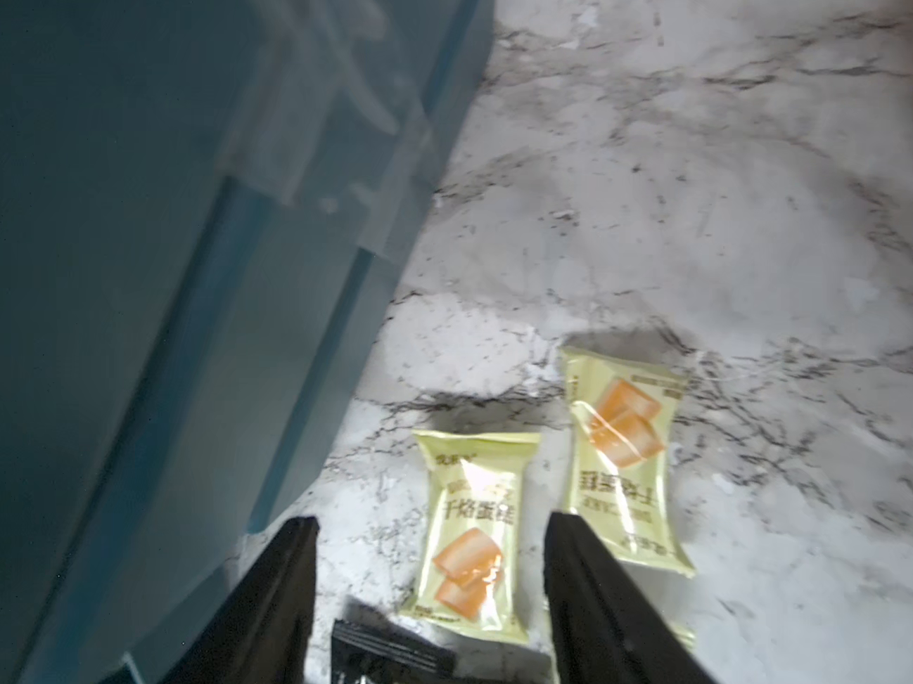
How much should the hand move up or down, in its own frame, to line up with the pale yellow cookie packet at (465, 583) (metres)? 0.104 m down
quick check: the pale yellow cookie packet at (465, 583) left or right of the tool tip right
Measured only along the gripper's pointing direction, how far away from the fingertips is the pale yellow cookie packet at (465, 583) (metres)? 0.060 m
